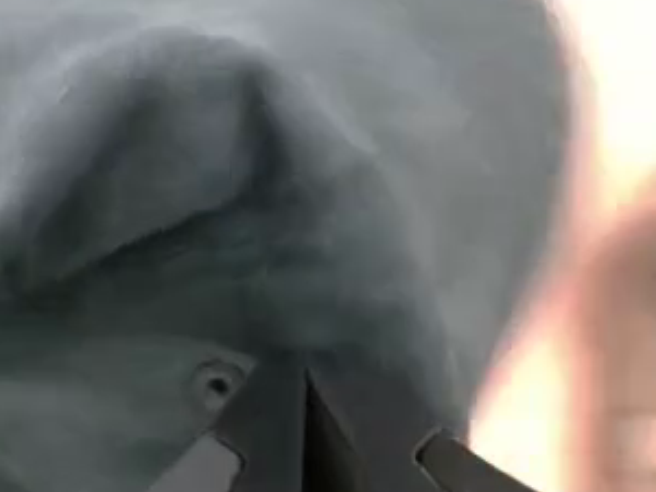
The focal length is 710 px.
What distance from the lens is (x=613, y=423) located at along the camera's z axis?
0.211 m

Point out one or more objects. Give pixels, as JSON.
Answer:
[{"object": "small eyelet", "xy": [219, 381]}]

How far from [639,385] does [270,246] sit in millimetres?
154

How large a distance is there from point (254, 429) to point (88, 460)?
46mm

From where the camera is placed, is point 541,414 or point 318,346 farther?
point 541,414

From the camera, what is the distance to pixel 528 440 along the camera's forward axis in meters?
0.206

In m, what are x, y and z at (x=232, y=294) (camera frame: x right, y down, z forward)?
(-0.015, 0.007, 0.109)

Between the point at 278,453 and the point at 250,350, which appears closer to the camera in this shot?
the point at 278,453

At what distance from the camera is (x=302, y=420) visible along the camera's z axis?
80 mm

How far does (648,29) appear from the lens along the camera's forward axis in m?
0.280

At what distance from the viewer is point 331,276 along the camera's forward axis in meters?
0.106

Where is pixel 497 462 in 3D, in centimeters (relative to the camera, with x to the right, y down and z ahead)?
(4.6, 6.0, 20.3)

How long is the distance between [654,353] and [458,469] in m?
0.176

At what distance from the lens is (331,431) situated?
8.1 cm

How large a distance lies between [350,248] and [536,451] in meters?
0.128

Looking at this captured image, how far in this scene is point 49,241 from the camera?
102mm

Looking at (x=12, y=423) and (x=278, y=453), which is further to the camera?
(x=12, y=423)

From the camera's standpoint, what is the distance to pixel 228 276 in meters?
0.109
